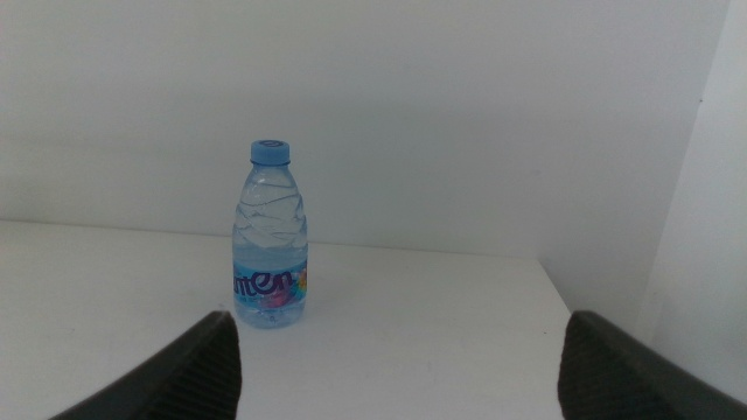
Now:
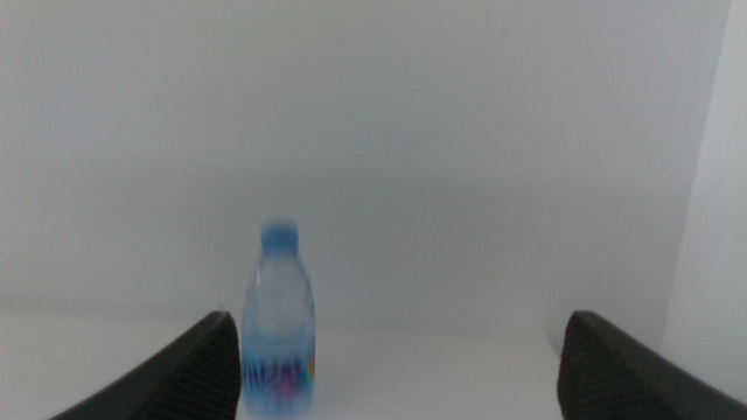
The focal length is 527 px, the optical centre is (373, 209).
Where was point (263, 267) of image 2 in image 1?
[253, 180]
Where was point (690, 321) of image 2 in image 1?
[682, 248]
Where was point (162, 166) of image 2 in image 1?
[151, 74]
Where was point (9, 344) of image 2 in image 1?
[2, 251]
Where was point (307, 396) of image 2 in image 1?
[299, 305]
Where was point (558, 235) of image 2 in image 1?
[557, 158]
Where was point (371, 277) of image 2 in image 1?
[366, 196]
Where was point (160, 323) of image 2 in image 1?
[154, 235]
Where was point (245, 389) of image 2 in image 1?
[237, 298]
